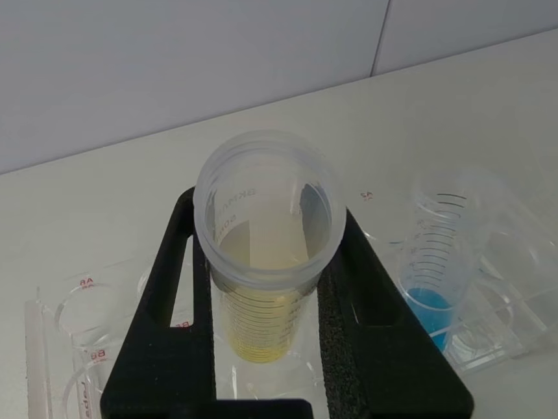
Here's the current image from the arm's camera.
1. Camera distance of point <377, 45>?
378 millimeters from the camera.
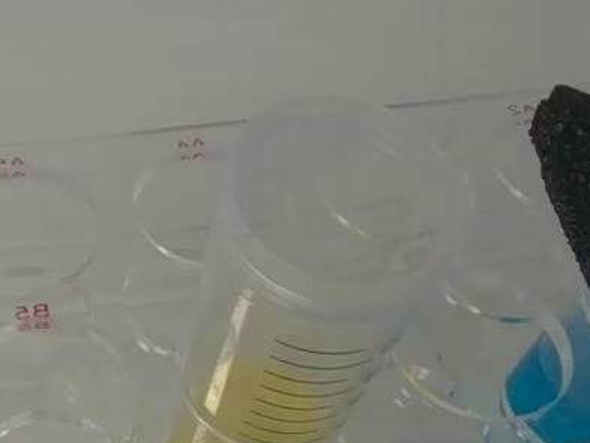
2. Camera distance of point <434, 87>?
339 millimeters from the camera.
